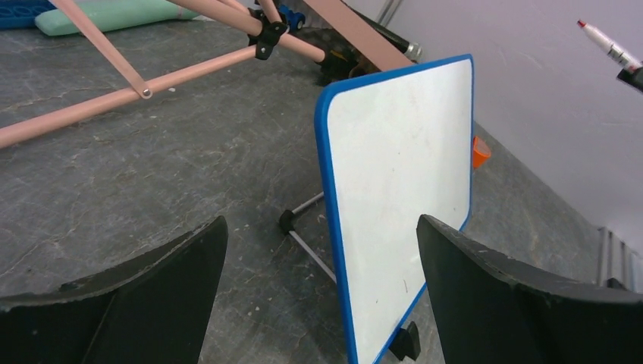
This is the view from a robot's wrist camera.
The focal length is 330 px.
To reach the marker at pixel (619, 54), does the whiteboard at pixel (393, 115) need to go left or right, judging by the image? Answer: Right.
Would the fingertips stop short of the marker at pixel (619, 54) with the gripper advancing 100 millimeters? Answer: Yes.
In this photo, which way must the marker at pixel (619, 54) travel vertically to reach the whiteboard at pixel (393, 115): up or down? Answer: Down.
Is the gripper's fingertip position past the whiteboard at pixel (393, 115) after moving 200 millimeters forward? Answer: Yes.
